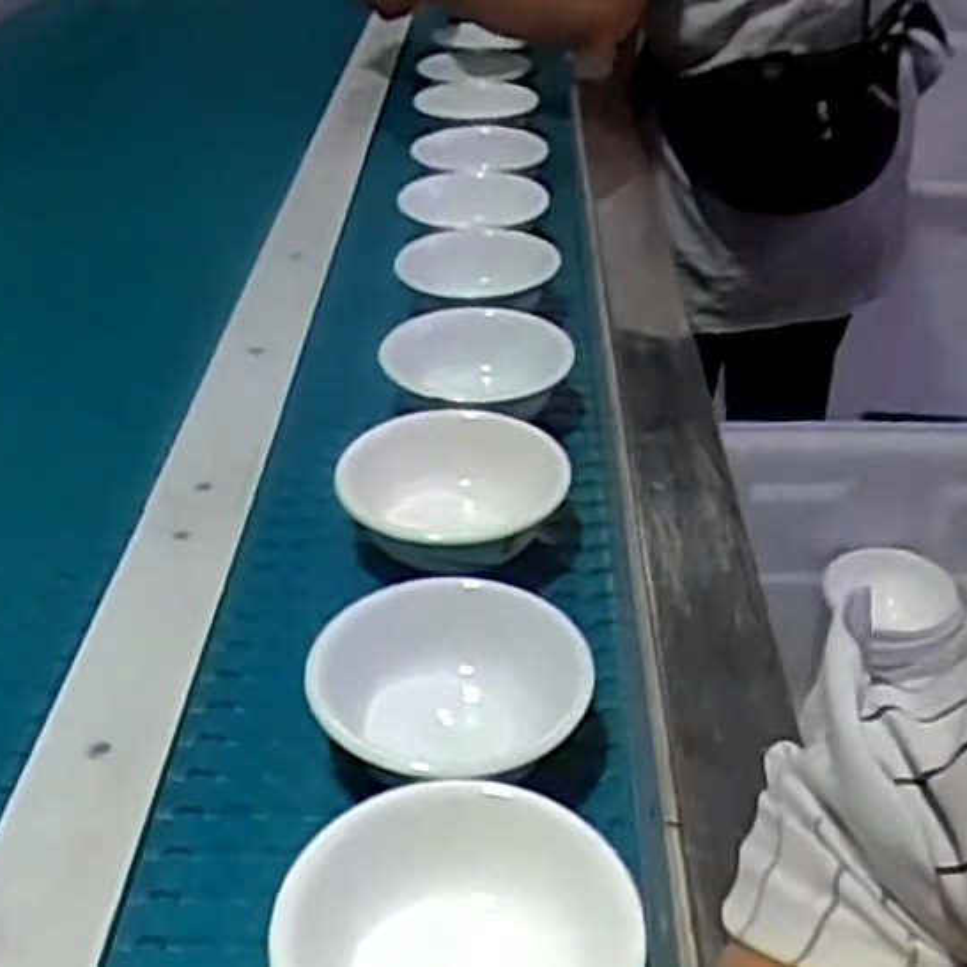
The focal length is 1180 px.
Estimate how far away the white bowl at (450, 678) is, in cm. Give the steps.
Edge pixels: (304, 678), (596, 678)
Actual span ≈ 12.0 cm
Span in pixels = 596 − 304 = 292 px
Distance from the camera = focal length × actual span ÷ span in pixels = 1180 × 12.0 ÷ 292 = 48.5 cm
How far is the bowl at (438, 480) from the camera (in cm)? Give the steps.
Edge pixels: (333, 486), (570, 486)
Actual span ≈ 12.2 cm
Span in pixels = 570 − 333 = 237 px
Distance from the camera = focal length × actual span ÷ span in pixels = 1180 × 12.2 ÷ 237 = 60.7 cm
